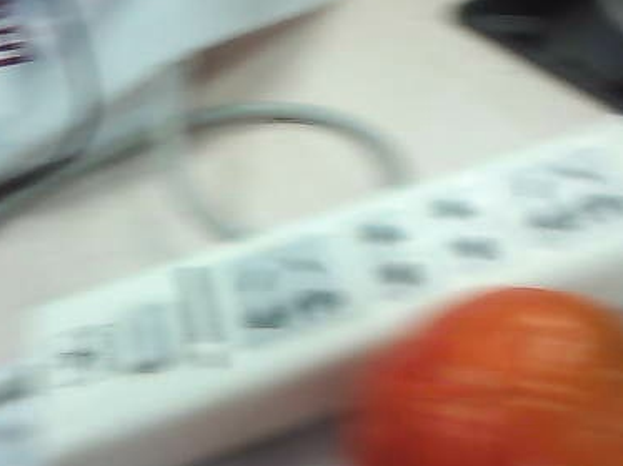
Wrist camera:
The point at (472, 2) — depth?
Answer:
Around 36.1cm.
depth check: the white power strip at (352, 292) vs the point at (275, 203), which is farther
Answer:
The point at (275, 203) is deeper.
Checking: how far is the point at (465, 318) from the white power strip at (352, 292)?
Answer:
Around 5.4cm, point to point.
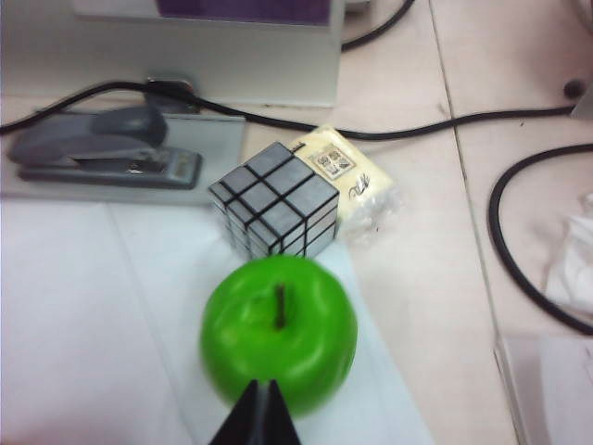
The small packet at (357, 185) — depth?
Answer:
Around 28.8cm.
Checking: how far is the small packet at (357, 185) from the grey stapler at (107, 149)?
Answer:
Around 17.5cm, point to point.
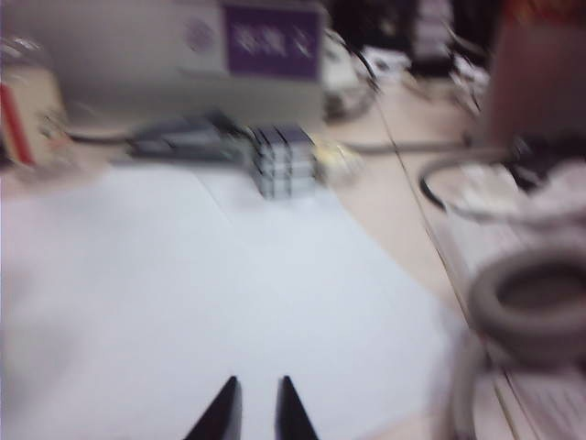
The bare white sheet at (183, 302) — depth?
Answer:
Around 31.2cm.
Checking: how far is the bare white sheet at (183, 302) from the point at (287, 186)?
Answer:
Around 18.7cm, point to point.
